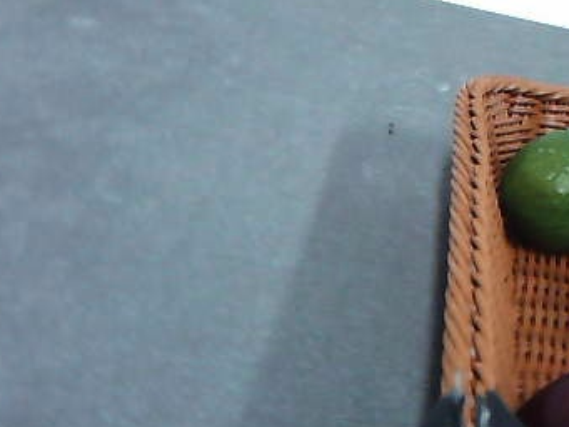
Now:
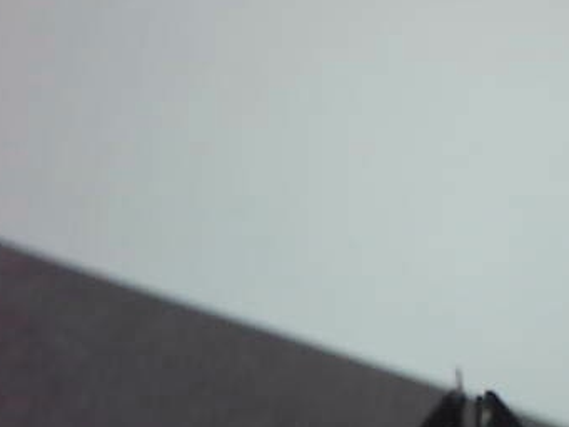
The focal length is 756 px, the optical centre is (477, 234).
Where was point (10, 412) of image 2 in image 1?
[170, 68]
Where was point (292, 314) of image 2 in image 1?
out of view
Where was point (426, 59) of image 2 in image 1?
out of view
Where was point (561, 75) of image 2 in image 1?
out of view
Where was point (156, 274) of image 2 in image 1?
out of view
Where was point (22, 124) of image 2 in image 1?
out of view
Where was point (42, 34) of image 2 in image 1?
out of view
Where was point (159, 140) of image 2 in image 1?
out of view
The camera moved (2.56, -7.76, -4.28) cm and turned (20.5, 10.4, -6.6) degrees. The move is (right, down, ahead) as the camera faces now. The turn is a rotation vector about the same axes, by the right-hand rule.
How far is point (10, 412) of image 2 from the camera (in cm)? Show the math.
Same point in image 1: (170, 68)
Lens distortion: small
Without the rotation = (170, 68) rotated by (-20.5, -10.4, 6.6) degrees = (12, 294)
Shift in y = 294 - 412 = -118 px
Pixels from centre = 294 - 234 = 60 px
Depth = (focal length * move down - pixels from centre * move ahead) / shift = (756 * (-7.76) - 60 * (-4.28)) / (-118) = (-5866.56 - (-256.8)) / (-118) = -5609.76 / (-118) = 47.5 cm
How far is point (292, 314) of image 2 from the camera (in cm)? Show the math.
Same point in image 1: out of view, so can't triangulate
Depth by eye ~ 75.1 cm
